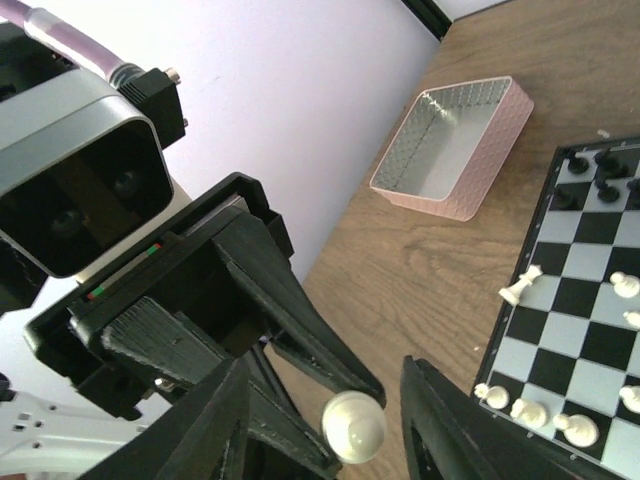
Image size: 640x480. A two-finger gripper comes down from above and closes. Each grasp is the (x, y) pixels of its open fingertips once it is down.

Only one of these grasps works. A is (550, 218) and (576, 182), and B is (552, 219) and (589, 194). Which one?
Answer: A

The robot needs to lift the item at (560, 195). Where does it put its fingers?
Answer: [[547, 212], [581, 187]]

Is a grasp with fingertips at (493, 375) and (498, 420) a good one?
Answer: Yes

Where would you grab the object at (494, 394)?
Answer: [[482, 411], [506, 376]]

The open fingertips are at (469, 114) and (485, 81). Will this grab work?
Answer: Yes

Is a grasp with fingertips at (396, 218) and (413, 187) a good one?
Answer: Yes

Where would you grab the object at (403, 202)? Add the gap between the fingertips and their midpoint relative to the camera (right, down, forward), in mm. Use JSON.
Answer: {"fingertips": [[408, 217], [421, 193]], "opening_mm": 37, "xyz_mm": [134, -47, 535]}

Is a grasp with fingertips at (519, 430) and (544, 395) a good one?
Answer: Yes

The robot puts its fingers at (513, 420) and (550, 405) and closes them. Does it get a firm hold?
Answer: Yes

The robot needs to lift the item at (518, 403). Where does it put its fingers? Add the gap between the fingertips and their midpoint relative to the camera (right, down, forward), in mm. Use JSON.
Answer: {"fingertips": [[517, 432], [548, 396]], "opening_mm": 37, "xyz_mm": [166, 135, 298]}

